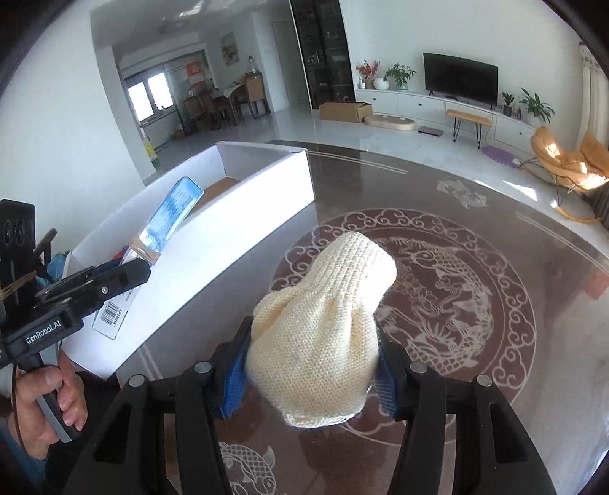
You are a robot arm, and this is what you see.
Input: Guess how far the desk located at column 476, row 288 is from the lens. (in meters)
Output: 0.237 meters.
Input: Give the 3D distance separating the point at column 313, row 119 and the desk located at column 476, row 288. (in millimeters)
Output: 3280 millimeters.
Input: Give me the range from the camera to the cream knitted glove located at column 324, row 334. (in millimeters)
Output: 87 millimeters.
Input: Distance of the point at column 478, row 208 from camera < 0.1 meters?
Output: No.
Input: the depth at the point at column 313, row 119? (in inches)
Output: 111.3 inches.
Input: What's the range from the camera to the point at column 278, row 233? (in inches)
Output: 14.5 inches.
